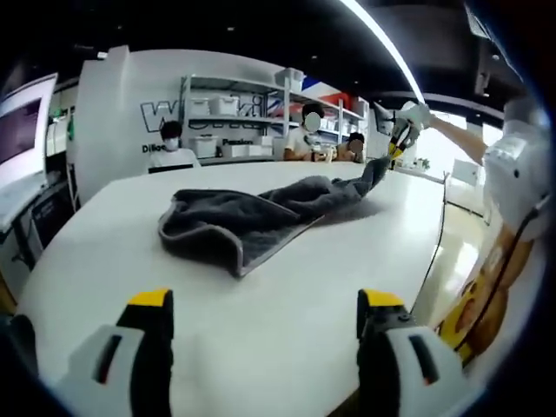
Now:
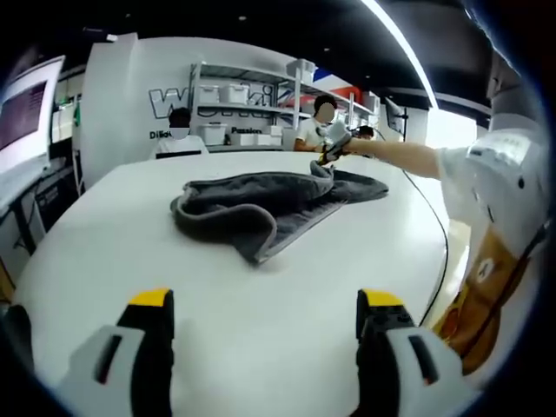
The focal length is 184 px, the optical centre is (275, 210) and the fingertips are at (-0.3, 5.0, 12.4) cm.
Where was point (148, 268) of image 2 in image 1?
[137, 283]
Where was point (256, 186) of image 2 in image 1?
[236, 204]
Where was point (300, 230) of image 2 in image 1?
[283, 241]
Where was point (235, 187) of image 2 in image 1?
[218, 203]
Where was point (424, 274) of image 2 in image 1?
[411, 274]
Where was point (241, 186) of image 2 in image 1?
[223, 203]
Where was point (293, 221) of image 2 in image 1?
[276, 232]
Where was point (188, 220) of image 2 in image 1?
[168, 240]
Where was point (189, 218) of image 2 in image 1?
[168, 239]
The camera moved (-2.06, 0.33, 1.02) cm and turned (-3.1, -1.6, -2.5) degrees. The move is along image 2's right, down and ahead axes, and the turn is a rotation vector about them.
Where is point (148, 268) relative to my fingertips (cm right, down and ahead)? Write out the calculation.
Same point in image 1: (137, 283)
Lens distortion: too large to triangulate
Estimated depth ≈ 16.7 cm
Right of the camera ≈ -14.7 cm
Down from the camera ≈ 6.8 cm
From the fingertips = (right, down, depth) - fingertips = (-14.7, 6.8, 16.7) - (-0.3, 5.0, 12.4) = (-14.4, 1.8, 4.3) cm
Between the fingers? no
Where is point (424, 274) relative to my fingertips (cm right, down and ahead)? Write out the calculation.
Same point in image 1: (411, 274)
Lens distortion: too large to triangulate
Estimated depth ≈ 18.1 cm
Right of the camera ≈ 20.9 cm
Down from the camera ≈ 8.9 cm
From the fingertips = (right, down, depth) - fingertips = (20.9, 8.9, 18.1) - (-0.3, 5.0, 12.4) = (21.2, 3.9, 5.7) cm
Between the fingers? no
